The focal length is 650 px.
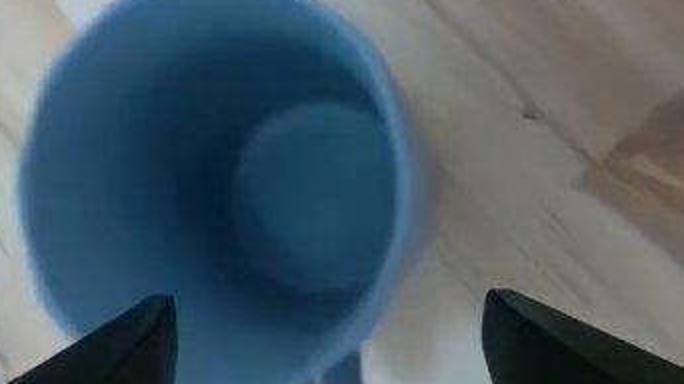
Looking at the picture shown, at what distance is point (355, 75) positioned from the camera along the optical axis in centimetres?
18.6

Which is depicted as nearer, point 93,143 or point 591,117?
point 93,143

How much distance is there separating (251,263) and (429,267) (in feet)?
0.19

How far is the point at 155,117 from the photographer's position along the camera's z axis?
0.17 m

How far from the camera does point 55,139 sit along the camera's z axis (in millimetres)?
140

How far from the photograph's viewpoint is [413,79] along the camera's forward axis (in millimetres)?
216

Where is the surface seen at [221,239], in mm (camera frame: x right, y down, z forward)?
(-40, 15, 210)

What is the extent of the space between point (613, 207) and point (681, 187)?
18 mm

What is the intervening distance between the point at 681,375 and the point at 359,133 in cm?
14.4

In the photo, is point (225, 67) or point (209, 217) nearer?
point (225, 67)

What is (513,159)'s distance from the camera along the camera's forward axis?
20.7 centimetres

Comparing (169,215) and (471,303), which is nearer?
(169,215)

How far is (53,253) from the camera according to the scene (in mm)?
138

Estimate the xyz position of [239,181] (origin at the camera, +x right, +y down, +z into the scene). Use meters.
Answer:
(-0.036, -0.004, 0.220)

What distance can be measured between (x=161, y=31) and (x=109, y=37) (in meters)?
0.01

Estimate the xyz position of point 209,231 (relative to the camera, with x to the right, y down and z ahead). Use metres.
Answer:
(-0.043, 0.012, 0.204)

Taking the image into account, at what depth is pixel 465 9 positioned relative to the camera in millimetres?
212

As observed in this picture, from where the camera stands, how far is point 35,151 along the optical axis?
137 millimetres

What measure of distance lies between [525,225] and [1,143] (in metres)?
0.21

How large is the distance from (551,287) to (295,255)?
0.08 m

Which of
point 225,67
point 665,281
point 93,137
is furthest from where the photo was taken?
point 665,281

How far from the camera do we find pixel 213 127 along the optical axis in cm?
19.6

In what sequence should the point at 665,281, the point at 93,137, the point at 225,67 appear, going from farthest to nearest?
1. the point at 665,281
2. the point at 225,67
3. the point at 93,137
